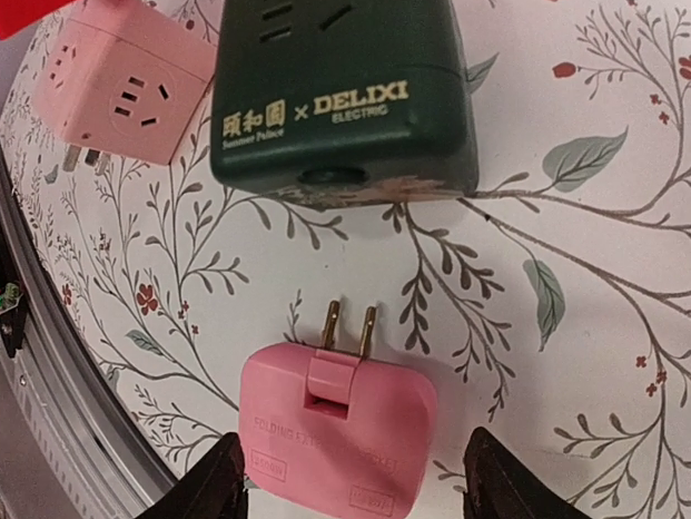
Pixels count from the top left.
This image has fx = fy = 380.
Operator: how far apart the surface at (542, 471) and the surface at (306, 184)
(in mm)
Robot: ~113 millimeters
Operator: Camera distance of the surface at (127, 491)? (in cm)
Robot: ~18.2 centimeters
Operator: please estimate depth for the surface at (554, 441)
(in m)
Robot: ~0.098 meters
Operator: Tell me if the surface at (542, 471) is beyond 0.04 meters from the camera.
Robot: Yes
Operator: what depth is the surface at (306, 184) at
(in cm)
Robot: ~7.9 centimeters
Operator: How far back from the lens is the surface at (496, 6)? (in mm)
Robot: ~105 millimeters
